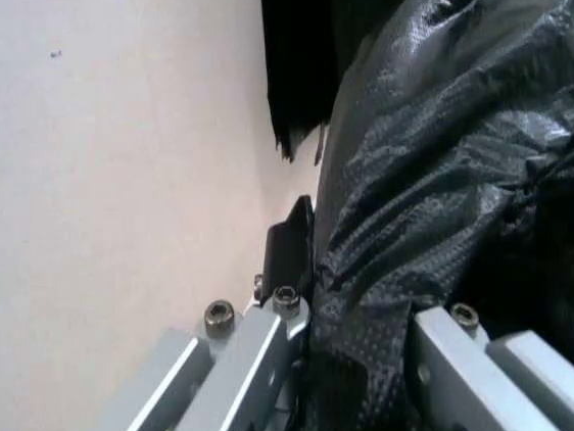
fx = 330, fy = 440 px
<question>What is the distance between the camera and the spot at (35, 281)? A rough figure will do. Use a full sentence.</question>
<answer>The spot at (35, 281) lies at roughly 28 cm from the camera.</answer>
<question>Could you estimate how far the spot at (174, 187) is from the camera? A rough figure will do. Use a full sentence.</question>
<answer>The spot at (174, 187) sits 31 cm from the camera.</answer>
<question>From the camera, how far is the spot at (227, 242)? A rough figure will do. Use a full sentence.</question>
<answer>From the lens, the spot at (227, 242) is about 35 cm away.</answer>
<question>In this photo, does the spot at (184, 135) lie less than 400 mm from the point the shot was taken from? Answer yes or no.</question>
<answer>Yes.</answer>
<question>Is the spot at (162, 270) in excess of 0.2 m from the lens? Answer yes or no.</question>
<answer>Yes.</answer>
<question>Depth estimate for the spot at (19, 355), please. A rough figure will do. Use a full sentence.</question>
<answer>Measured from the camera, the spot at (19, 355) is 29 cm away.</answer>
